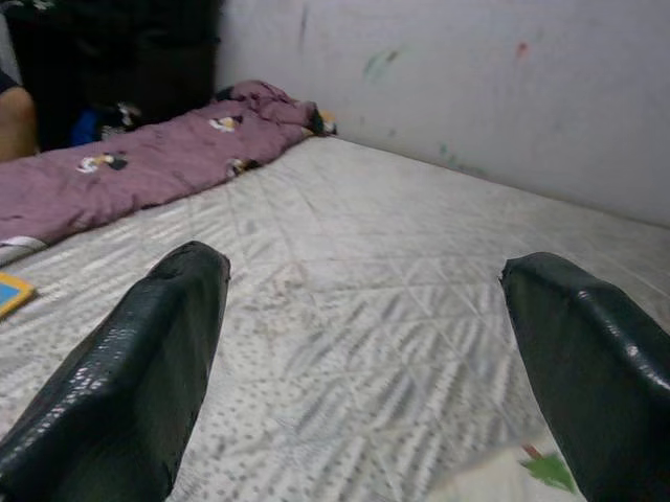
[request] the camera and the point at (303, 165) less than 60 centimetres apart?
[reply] No.
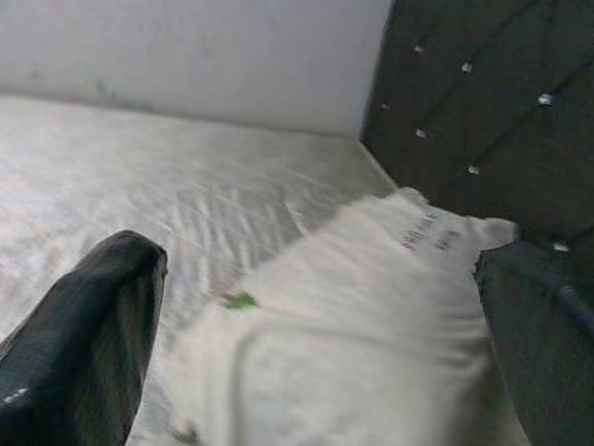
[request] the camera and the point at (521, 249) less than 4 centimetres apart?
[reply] No.
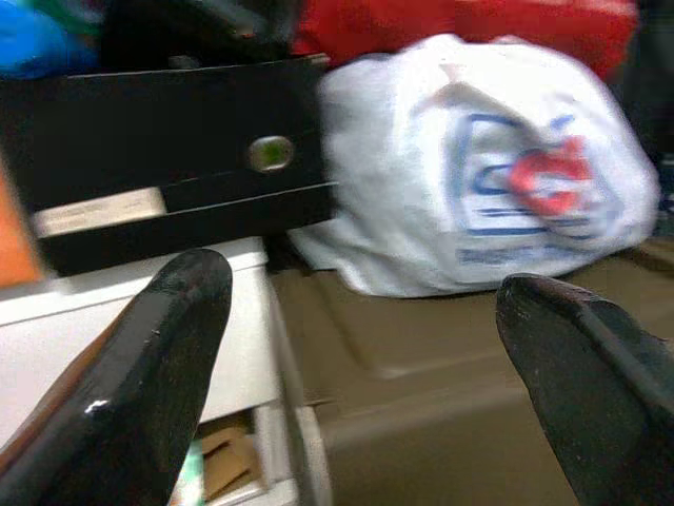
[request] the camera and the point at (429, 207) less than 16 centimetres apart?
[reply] No.
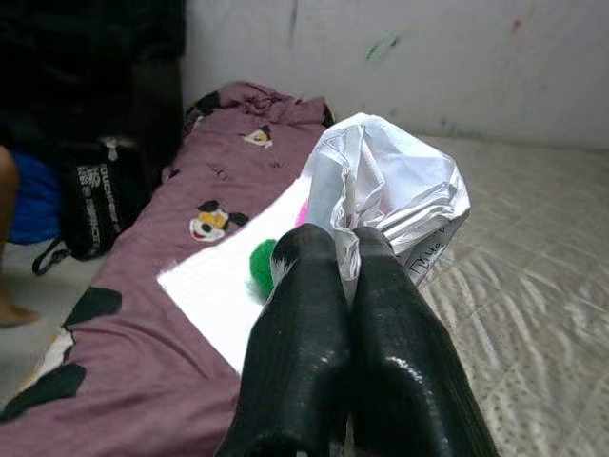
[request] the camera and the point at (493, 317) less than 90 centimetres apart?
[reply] Yes.
